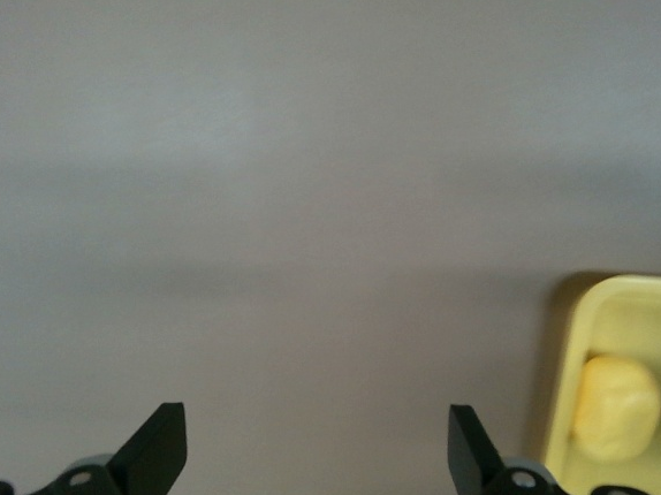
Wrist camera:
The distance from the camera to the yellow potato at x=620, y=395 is 36.0 cm.
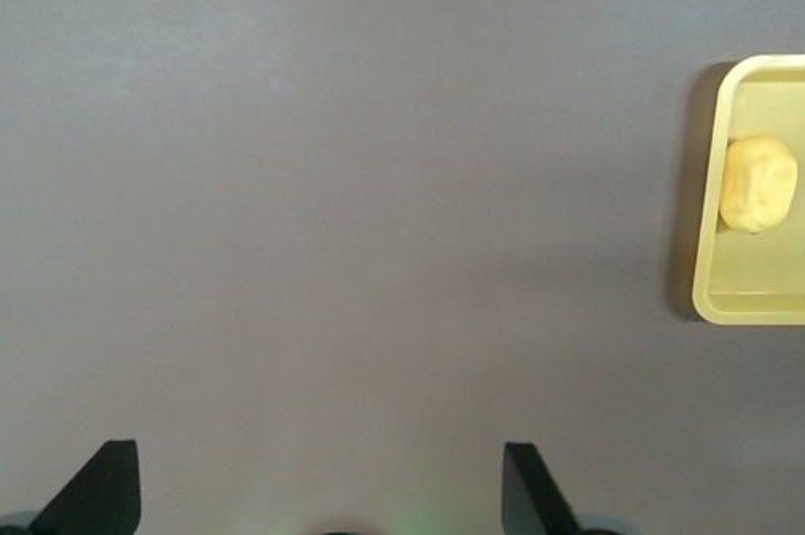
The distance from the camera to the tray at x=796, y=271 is 62.1 cm.
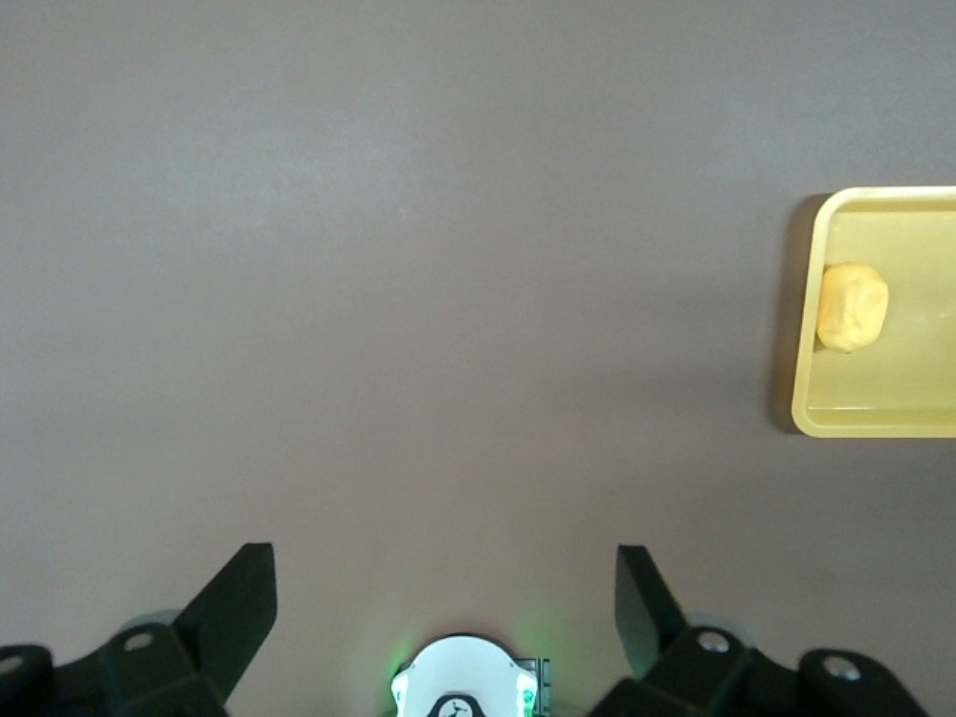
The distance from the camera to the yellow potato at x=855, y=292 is 57.1 cm.
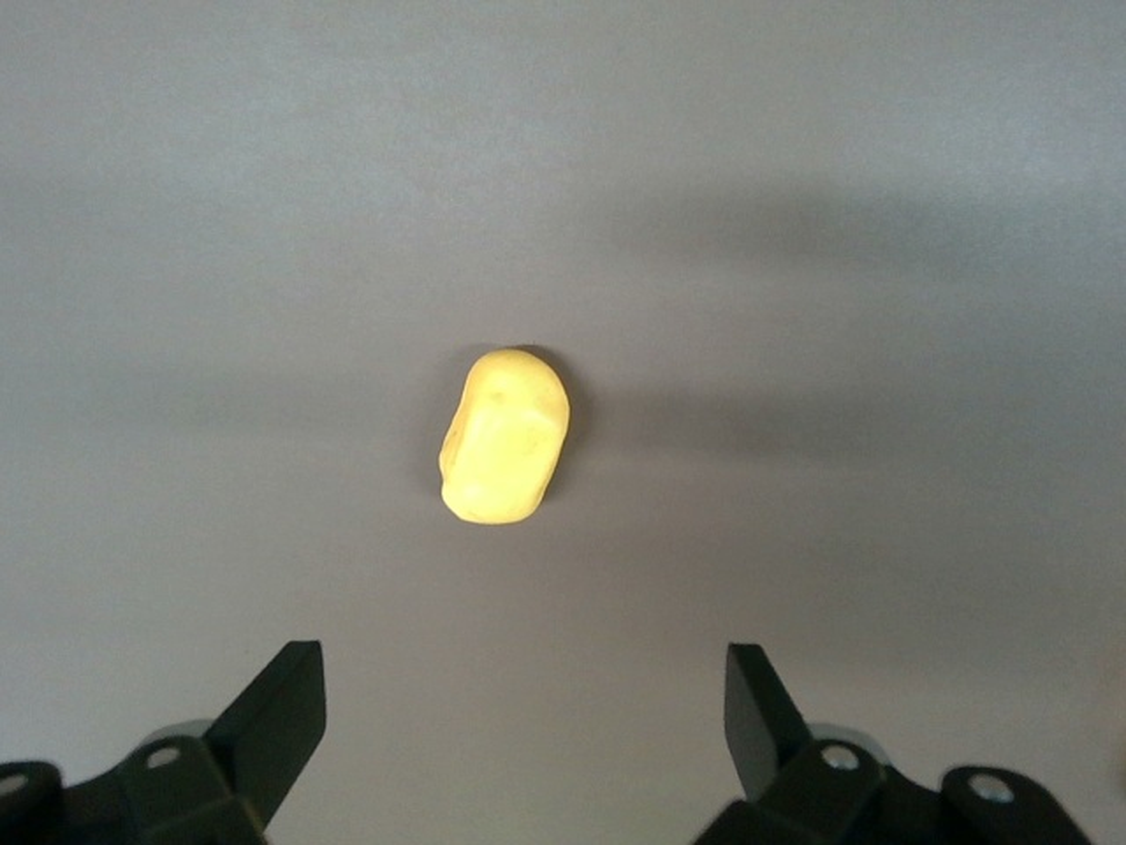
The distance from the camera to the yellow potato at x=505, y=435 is 31.7 cm.
